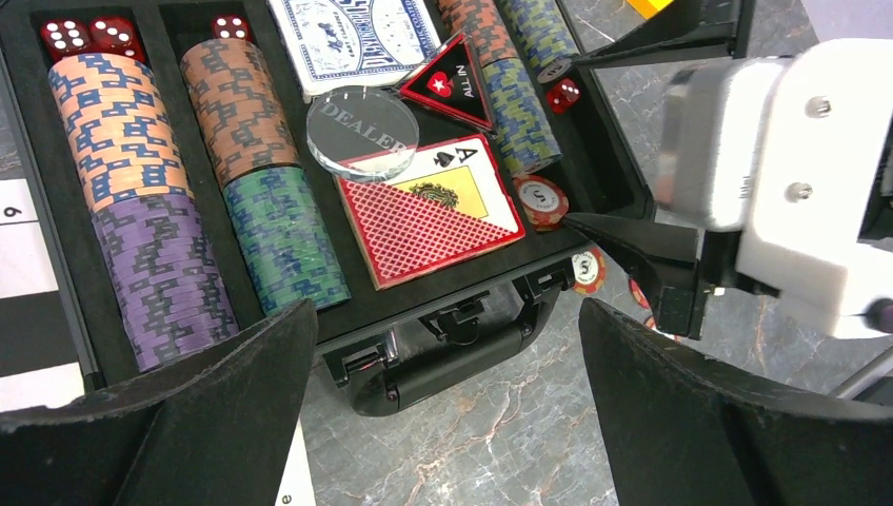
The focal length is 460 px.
the red die seen at (x=66, y=36) forward offset from the gripper tips along the tool axis: 5.1 in
the red die seen at (x=66, y=36) lateral position vs fingertips: 6.9 in to the left
